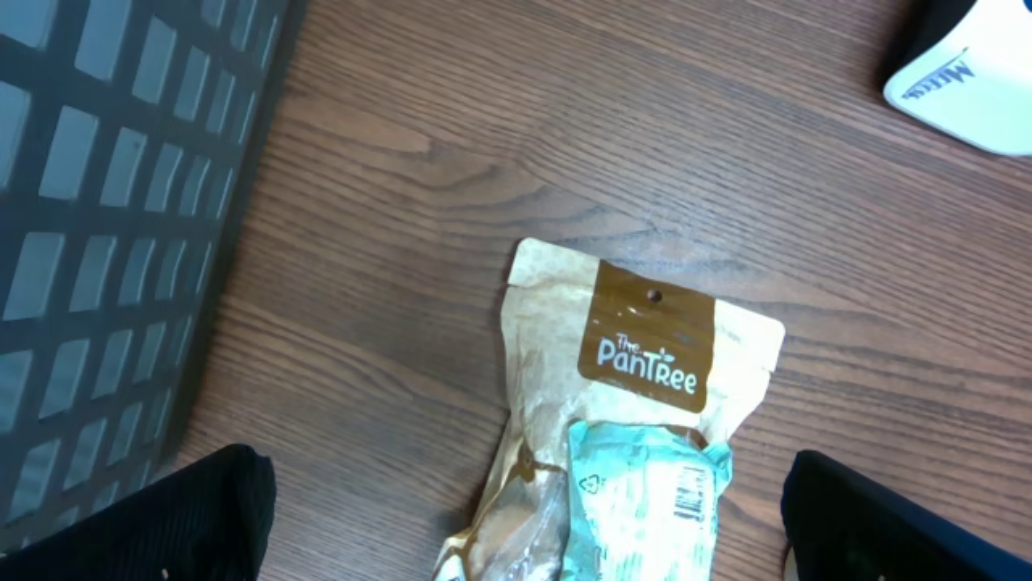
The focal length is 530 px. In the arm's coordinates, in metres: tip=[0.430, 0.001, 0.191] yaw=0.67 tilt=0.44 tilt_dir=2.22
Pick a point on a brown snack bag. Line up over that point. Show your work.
Brown snack bag: pixel (632, 352)
Going straight down, the gripper lands at: (511, 354)
Gap right in the image: about 0.059 m
Gap up in the image: about 0.003 m
Image right, in the arm's axes = (cos(yaw), sin(yaw)) = (cos(0.67), sin(0.67)) = (0.784, 0.621)
Image up, in the arm's axes = (-sin(yaw), cos(yaw)) = (-0.621, 0.784)
Move = gap right * image right + gap up * image up = 0.059 * (0.784, 0.621) + 0.003 * (-0.621, 0.784) = (0.044, 0.039) m
Target = tip + move = (0.430, 0.001) + (0.044, 0.039) = (0.474, 0.040) m
Distance to move = sqrt(0.044^2 + 0.039^2) = 0.059 m
Lined up to begin with (within 0.02 m)? 0.059 >= 0.02, so no
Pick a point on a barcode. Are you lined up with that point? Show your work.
Barcode: pixel (689, 501)
Going straight down, the gripper lands at: (511, 354)
Gap right in the image: about 0.081 m
Gap up in the image: about -0.062 m
Image right, in the arm's axes = (cos(yaw), sin(yaw)) = (cos(0.67), sin(0.67)) = (0.784, 0.621)
Image up, in the arm's axes = (-sin(yaw), cos(yaw)) = (-0.621, 0.784)
Move = gap right * image right + gap up * image up = 0.081 * (0.784, 0.621) + (-0.062) * (-0.621, 0.784) = (0.102, 0.002) m
Target = tip + move = (0.430, 0.001) + (0.102, 0.002) = (0.532, 0.003) m
Distance to move = sqrt(0.102^2 + 0.002^2) = 0.102 m
Lined up (within 0.02 m)? 0.102 >= 0.02, so no
